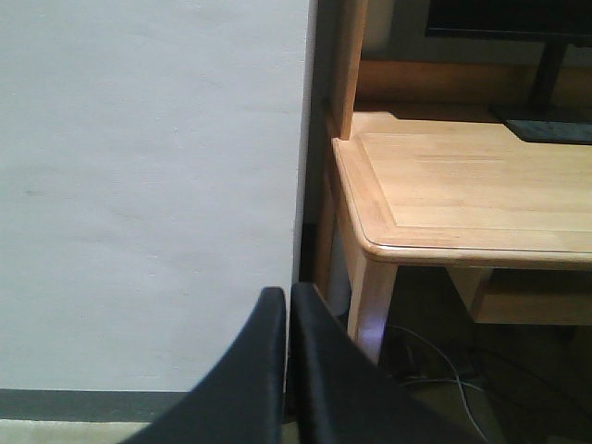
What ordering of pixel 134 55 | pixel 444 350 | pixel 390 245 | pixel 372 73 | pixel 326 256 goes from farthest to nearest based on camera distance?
pixel 444 350 > pixel 326 256 > pixel 372 73 > pixel 134 55 > pixel 390 245

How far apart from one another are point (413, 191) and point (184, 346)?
2.033 feet

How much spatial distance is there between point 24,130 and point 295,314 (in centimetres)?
76.3

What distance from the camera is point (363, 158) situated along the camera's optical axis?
2.294 feet

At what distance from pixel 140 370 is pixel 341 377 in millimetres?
1059

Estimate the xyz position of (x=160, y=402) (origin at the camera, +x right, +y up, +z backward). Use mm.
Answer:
(-291, -460, -1070)

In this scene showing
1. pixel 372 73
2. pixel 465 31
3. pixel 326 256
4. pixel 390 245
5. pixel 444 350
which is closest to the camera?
pixel 390 245

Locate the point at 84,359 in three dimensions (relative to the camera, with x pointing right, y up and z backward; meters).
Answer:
(-0.433, -0.334, -0.994)

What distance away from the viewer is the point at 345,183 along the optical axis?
2.100 feet

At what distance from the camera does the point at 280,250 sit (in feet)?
2.820

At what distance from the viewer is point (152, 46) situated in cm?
66.6

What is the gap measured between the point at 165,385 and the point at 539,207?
2.808 feet

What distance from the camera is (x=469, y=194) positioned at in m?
0.574

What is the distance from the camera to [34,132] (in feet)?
2.394

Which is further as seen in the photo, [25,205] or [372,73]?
[372,73]

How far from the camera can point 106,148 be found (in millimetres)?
746

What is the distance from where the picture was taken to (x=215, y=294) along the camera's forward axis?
2.990 feet

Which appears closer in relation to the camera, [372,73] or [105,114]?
[105,114]

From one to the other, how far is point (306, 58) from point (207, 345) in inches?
24.87

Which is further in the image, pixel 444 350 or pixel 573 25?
pixel 444 350

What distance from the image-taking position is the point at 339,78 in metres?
0.764

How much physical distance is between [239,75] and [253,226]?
0.273 metres

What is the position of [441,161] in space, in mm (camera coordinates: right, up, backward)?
(220, 60, -651)
